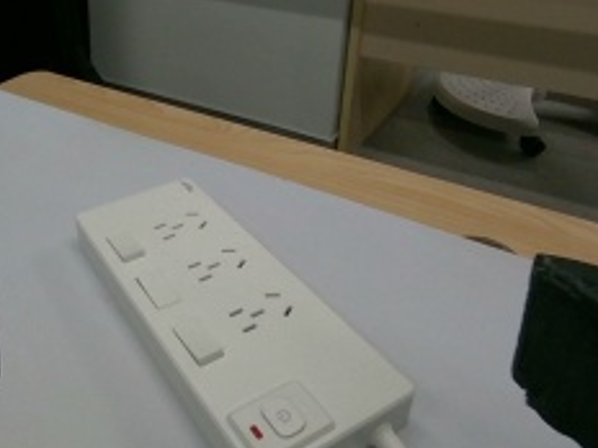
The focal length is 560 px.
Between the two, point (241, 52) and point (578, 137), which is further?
point (578, 137)

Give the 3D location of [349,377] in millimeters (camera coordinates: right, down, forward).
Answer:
(22, 69, 259)

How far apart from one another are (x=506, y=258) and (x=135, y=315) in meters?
0.234

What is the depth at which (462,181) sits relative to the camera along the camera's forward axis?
1656 mm

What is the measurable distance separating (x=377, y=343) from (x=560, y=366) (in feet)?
0.733

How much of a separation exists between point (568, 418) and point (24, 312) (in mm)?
294

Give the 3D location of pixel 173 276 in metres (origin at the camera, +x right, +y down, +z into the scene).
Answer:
(-0.070, 0.029, 0.304)

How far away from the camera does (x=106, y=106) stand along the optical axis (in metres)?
0.578

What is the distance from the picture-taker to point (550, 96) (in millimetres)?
1980

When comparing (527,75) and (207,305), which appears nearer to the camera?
(207,305)

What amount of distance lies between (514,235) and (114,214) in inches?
11.16

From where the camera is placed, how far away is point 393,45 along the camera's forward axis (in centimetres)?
147.2

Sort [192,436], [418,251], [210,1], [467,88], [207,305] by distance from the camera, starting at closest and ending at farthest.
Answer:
1. [192,436]
2. [207,305]
3. [418,251]
4. [210,1]
5. [467,88]

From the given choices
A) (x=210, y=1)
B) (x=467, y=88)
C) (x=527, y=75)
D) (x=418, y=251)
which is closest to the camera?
(x=418, y=251)

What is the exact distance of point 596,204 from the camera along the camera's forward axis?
1.596 metres

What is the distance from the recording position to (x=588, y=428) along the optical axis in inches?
3.43

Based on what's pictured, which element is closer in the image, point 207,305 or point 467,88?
point 207,305

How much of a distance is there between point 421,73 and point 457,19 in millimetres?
760

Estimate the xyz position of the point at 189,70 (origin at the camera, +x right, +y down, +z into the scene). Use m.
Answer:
(-0.345, -0.480, 1.728)

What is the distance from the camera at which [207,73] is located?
1705 millimetres

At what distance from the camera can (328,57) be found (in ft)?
5.006

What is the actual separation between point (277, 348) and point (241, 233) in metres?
0.093

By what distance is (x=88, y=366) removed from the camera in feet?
0.916
